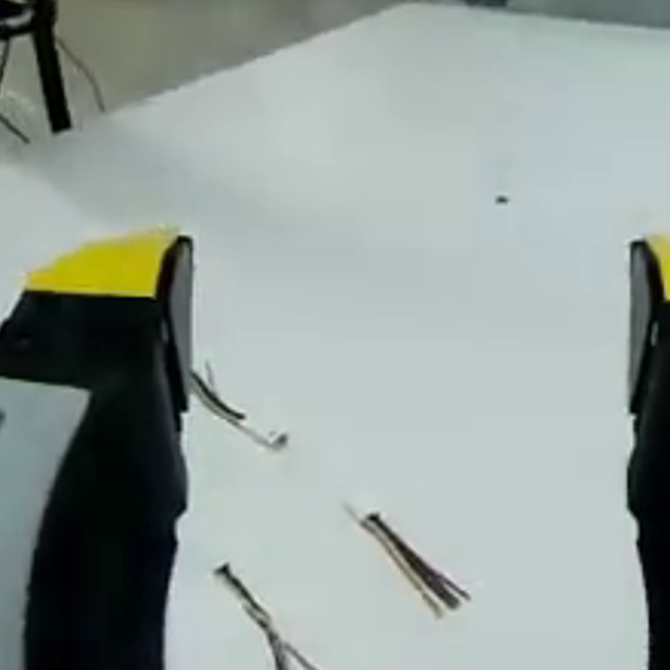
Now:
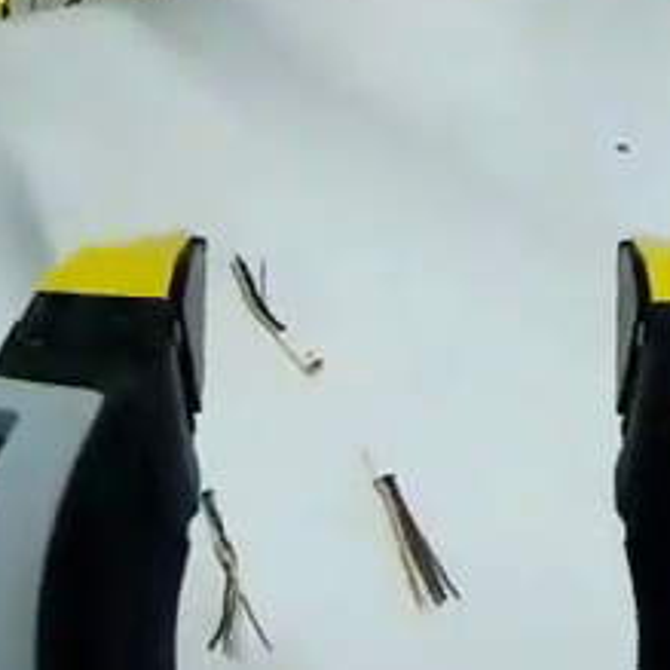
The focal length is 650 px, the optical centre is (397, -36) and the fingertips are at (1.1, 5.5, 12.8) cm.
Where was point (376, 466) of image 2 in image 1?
[359, 510]
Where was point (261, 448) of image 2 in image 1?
[251, 518]
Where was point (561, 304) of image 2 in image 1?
[484, 344]
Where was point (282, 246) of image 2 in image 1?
[226, 347]
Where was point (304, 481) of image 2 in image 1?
[299, 538]
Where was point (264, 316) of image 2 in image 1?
[221, 409]
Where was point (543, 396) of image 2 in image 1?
[499, 421]
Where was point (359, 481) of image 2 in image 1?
[347, 527]
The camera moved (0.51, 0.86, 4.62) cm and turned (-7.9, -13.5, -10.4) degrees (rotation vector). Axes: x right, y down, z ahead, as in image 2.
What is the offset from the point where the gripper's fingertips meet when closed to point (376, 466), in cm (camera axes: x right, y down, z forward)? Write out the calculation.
In image 1: (359, 510)
Lens distortion: too large to triangulate
Estimated depth ~ 21.9 cm
Right of the camera ~ -0.9 cm
Down from the camera ~ 21.7 cm
Offset = (right, down, depth) - fingertips = (-0.9, 21.7, 21.9) - (1.1, 5.5, 12.8) = (-2.0, 16.2, 9.1) cm
Between the fingers? no
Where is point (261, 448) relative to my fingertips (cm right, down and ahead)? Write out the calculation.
In image 1: (251, 518)
Lens distortion: too large to triangulate
Estimated depth ~ 22.2 cm
Right of the camera ~ -6.0 cm
Down from the camera ~ 21.2 cm
Offset = (right, down, depth) - fingertips = (-6.0, 21.2, 22.2) - (1.1, 5.5, 12.8) = (-7.1, 15.7, 9.4) cm
Between the fingers? no
